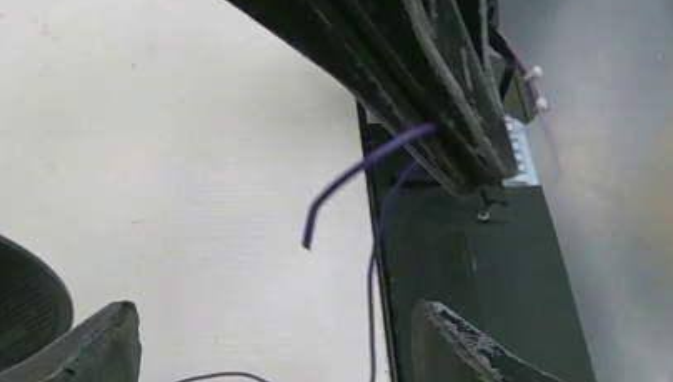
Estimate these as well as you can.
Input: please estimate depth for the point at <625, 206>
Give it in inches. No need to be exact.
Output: 23 in.
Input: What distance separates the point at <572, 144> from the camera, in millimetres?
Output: 612 mm.
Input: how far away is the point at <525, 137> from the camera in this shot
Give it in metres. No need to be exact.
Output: 0.61 m.
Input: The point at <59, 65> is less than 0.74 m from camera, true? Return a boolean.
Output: True
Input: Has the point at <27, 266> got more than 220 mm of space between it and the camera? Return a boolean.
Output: True
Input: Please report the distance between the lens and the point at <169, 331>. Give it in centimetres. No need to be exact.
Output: 46 cm.
